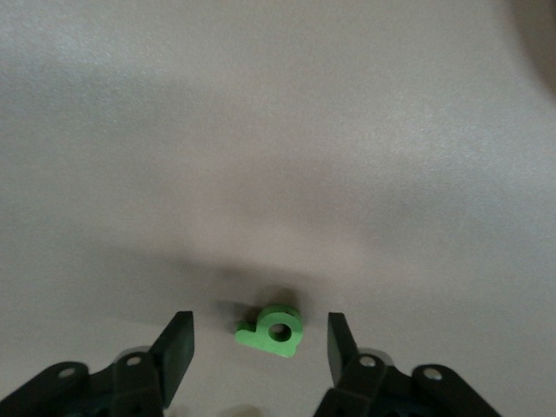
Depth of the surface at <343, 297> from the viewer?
17 cm
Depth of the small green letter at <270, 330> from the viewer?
17 cm
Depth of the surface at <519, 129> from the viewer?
15 cm
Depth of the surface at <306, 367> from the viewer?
18 cm
